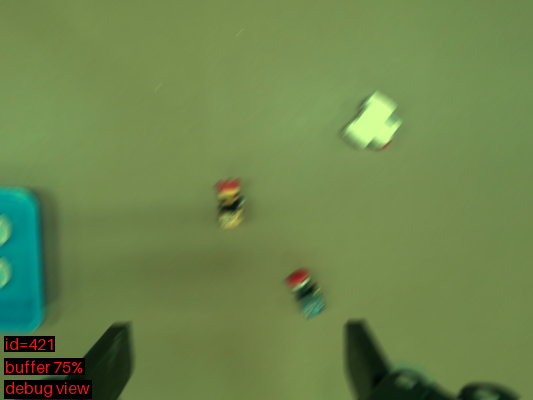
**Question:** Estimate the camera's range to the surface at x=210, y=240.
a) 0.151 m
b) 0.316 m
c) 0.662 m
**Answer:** c)

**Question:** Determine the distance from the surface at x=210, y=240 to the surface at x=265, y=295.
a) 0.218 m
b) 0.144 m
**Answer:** b)

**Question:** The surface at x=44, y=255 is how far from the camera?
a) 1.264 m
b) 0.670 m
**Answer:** b)

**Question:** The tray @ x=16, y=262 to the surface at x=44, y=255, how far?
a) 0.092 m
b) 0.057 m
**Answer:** b)

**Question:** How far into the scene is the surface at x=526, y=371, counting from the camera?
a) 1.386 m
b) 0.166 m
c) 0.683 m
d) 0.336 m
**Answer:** c)

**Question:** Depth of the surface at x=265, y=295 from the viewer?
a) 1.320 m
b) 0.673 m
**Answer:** b)

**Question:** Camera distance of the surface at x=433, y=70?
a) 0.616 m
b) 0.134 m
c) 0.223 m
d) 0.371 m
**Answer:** a)

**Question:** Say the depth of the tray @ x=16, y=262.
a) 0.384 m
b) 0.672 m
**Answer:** b)

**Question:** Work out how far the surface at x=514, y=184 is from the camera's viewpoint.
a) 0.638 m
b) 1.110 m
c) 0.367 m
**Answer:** a)

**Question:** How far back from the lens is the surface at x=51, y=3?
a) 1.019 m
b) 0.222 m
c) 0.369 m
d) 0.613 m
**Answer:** d)

